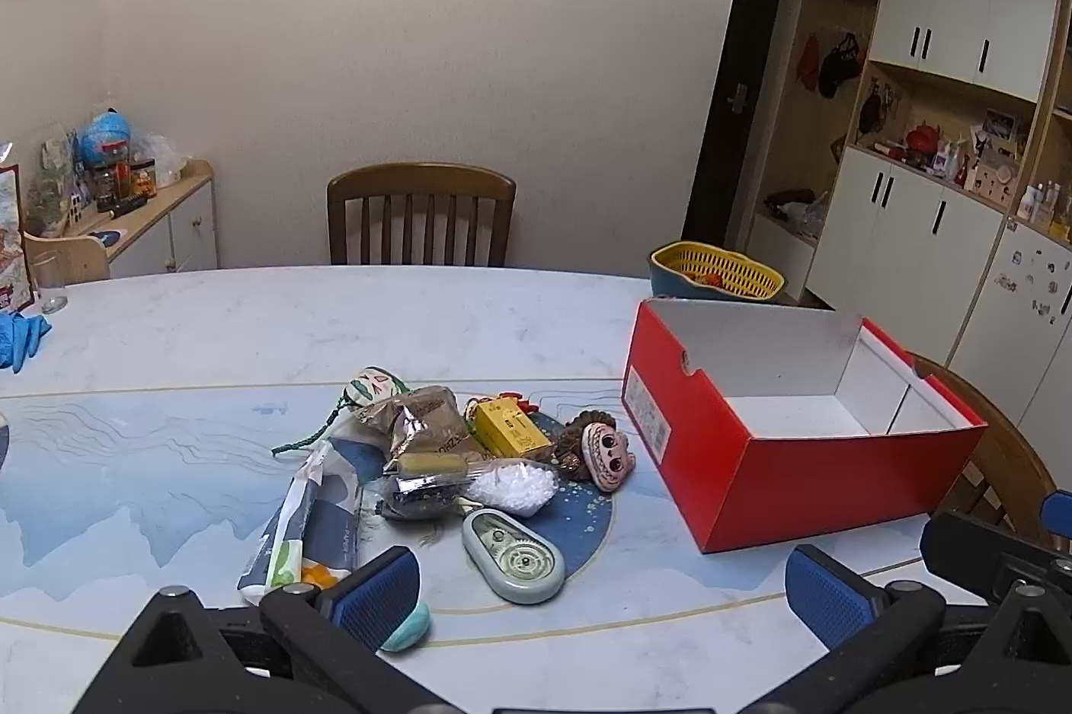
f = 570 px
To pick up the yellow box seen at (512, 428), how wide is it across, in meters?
0.042 meters, roughly.
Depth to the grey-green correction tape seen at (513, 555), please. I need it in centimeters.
About 36.7 centimeters.
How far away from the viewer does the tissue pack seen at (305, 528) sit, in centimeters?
Estimated at 30.2 centimeters.
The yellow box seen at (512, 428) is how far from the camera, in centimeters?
The depth is 45.1 centimeters.
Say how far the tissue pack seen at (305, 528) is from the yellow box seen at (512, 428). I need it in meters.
Somewhere around 0.191 meters.
